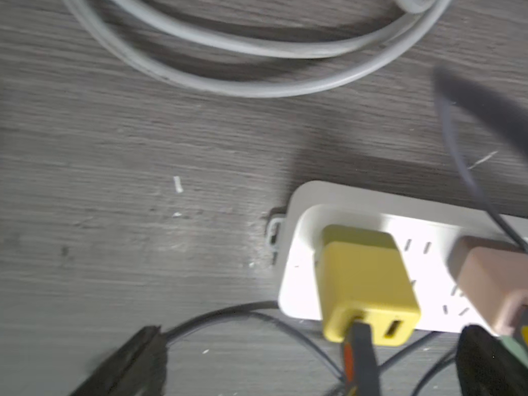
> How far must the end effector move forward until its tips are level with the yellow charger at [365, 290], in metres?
0.043 metres in the pointing direction.
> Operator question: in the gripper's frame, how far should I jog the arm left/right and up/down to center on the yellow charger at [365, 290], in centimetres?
The sideways and vertical offset from the gripper's axis to the yellow charger at [365, 290] is 2.6 centimetres right and 2.5 centimetres down.
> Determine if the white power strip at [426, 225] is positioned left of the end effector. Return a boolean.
False
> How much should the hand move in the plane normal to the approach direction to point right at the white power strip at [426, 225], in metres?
It's 0.066 metres right and 0.028 metres down in the gripper's frame.
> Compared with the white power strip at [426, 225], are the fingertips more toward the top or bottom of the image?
The fingertips are nearer the bottom of the image than the white power strip at [426, 225].
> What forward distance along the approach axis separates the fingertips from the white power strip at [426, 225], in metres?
About 0.088 metres along the axis.
